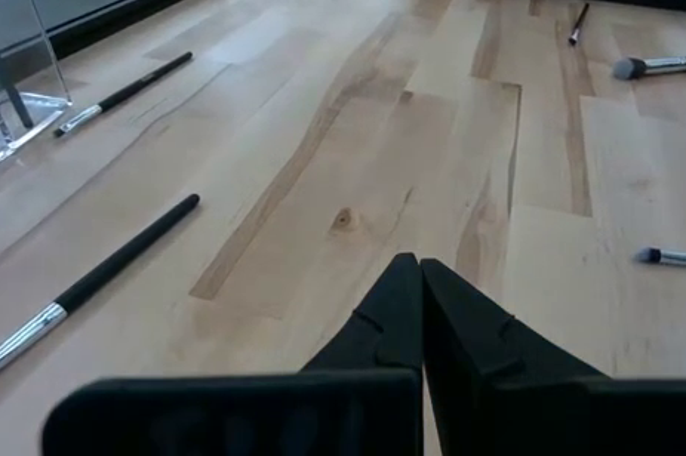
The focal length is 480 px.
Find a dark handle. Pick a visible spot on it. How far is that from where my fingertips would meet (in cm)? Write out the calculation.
Where the fingertips would meet: pixel (425, 277), depth ≈ 11.0 cm
Dark handle: pixel (77, 293), depth ≈ 19.7 cm
Forward = object depth − fingertip depth = 19.7 − 11.0 = 8.7 cm
Right of the fingertips ≈ -13.6 cm
Down from the fingertips ≈ 2.2 cm
Total distance = √(forward² + right² + down²) = √(8.7² + (-13.6)² + 2.2²) = 16.3 cm
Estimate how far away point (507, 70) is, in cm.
40.5
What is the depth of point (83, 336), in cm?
18.7
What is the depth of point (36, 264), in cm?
21.4
